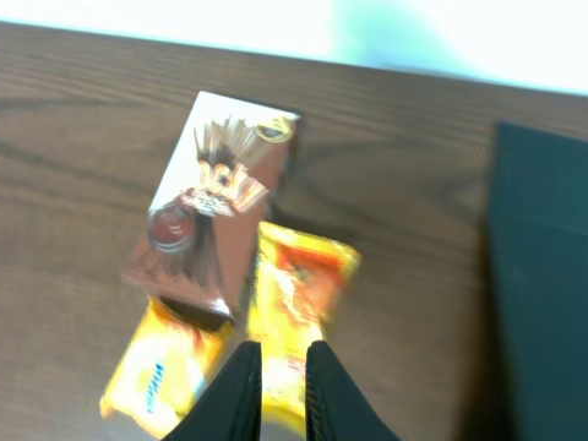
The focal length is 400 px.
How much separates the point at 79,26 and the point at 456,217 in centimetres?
35.2

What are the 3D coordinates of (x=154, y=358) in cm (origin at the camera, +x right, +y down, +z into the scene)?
(-8.4, 8.3, 23.7)

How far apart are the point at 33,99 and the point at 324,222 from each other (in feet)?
0.839

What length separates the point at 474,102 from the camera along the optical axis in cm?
32.8

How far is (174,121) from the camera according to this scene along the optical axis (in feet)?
1.027

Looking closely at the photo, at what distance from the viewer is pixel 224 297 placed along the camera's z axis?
0.817ft

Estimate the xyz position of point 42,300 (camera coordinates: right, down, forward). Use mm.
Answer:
(-175, 56, 268)

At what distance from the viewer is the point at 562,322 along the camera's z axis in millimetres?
257

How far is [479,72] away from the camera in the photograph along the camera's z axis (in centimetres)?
34.9

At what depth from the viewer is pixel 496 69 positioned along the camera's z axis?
1.122 ft

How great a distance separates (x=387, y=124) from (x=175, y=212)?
178mm

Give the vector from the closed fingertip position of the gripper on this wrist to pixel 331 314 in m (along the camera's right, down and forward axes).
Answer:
(0.029, 0.030, 0.178)

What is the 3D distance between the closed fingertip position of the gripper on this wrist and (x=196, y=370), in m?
0.161

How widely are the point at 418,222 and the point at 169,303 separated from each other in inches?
7.23

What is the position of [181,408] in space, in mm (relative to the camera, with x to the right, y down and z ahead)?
(-66, 110, 229)

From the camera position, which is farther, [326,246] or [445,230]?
[445,230]

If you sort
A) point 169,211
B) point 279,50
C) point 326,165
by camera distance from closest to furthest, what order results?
1. point 169,211
2. point 326,165
3. point 279,50

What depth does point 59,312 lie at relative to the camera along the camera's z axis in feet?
0.874

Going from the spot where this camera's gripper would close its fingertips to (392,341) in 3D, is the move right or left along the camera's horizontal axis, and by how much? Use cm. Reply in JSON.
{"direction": "right", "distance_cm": 7.0}

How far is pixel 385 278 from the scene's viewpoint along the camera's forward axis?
0.282 m

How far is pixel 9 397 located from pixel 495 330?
1.067 feet

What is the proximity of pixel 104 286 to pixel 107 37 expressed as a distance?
21.6cm

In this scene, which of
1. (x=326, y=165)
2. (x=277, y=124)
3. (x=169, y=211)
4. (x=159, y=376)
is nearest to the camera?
(x=159, y=376)

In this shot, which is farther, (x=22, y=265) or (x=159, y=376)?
(x=22, y=265)

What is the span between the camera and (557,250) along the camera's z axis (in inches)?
11.16

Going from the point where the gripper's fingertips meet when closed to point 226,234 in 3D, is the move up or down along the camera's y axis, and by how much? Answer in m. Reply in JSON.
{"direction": "up", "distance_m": 0.025}

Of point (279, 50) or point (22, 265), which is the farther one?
point (279, 50)
